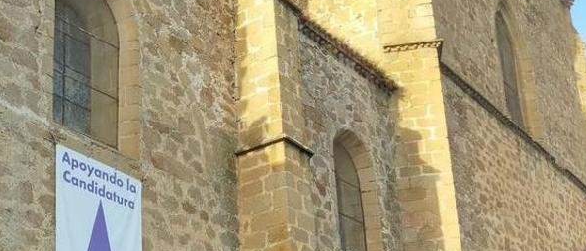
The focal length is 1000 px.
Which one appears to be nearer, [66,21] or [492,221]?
[66,21]

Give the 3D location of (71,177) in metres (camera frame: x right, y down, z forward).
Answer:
(-2.17, 0.51, 9.67)

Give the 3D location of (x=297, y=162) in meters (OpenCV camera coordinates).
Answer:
(0.05, 0.45, 12.20)

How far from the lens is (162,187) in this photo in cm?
1094

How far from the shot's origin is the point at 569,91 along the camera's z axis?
931 inches

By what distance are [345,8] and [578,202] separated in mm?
7153

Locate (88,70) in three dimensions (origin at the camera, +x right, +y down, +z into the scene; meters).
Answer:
(-2.27, -0.61, 10.94)

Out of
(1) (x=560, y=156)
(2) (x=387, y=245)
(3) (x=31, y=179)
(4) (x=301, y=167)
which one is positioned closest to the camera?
(3) (x=31, y=179)

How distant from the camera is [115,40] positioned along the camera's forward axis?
11264 millimetres

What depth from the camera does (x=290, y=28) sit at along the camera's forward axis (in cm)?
1324

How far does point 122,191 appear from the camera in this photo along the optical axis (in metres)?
10.3

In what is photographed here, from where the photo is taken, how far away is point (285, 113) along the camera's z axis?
40.5ft

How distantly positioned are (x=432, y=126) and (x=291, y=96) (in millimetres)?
3929

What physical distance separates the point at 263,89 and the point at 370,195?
10.1 ft

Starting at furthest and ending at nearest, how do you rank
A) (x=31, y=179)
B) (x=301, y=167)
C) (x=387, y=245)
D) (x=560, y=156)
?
(x=560, y=156)
(x=387, y=245)
(x=301, y=167)
(x=31, y=179)

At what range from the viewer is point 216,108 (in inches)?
488

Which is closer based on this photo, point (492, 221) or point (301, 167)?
point (301, 167)

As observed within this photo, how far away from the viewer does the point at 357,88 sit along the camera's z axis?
1522 centimetres

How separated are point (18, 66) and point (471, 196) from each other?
29.4ft

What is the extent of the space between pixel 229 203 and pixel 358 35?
6.01 meters

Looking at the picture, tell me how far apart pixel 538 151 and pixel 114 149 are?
11.5 m

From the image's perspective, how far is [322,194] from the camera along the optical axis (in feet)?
43.7

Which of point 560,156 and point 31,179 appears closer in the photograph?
point 31,179
